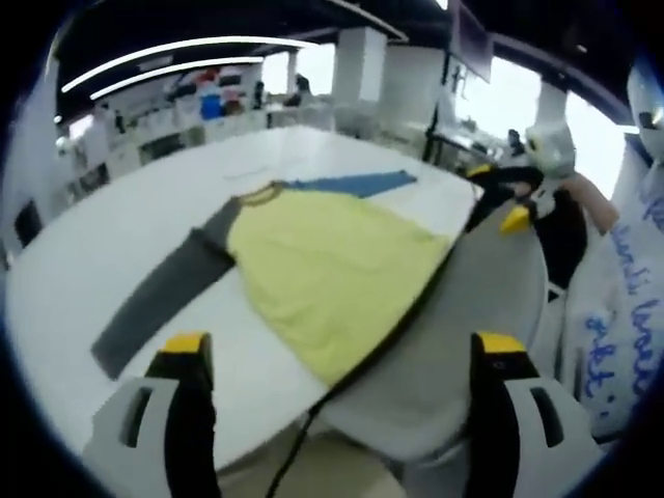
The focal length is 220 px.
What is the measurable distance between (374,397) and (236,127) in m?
2.664

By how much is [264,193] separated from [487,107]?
13.710 ft

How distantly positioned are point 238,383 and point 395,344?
0.667 feet

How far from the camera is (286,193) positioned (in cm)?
53.2

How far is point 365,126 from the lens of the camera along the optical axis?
3.227 meters

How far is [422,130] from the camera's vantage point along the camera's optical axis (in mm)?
2102

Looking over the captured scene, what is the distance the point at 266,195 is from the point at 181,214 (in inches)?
8.79

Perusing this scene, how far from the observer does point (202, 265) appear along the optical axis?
0.318 m

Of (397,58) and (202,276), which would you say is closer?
(202,276)

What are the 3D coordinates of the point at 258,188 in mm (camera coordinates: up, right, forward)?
(147, -216, 550)

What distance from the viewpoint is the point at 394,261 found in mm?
375

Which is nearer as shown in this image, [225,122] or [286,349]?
[286,349]

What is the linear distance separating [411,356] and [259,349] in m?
0.190

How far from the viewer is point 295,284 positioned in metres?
0.314

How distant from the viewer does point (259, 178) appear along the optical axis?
597mm

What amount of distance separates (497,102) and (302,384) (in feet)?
14.692

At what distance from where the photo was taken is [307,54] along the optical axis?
164.74 inches

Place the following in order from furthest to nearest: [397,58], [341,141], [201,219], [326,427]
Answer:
1. [397,58]
2. [341,141]
3. [201,219]
4. [326,427]

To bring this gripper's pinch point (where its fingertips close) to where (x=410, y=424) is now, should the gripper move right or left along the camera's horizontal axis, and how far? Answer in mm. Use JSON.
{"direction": "right", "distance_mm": 81}

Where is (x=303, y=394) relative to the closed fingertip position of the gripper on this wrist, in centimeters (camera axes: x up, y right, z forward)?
(-11.3, -3.7, 7.1)

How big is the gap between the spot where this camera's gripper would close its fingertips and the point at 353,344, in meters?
0.146

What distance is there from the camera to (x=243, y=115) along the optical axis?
2.043 metres

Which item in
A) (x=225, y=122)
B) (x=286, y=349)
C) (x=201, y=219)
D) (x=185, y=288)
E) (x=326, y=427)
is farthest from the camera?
(x=225, y=122)

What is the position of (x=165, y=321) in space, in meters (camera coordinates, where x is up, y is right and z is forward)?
(-0.110, -0.246, 0.225)

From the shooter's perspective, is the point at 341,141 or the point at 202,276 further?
the point at 341,141

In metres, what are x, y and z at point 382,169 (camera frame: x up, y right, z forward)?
(0.262, 0.151, 0.745)

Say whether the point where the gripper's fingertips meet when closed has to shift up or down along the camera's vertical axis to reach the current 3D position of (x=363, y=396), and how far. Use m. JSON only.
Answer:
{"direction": "down", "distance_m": 0.121}
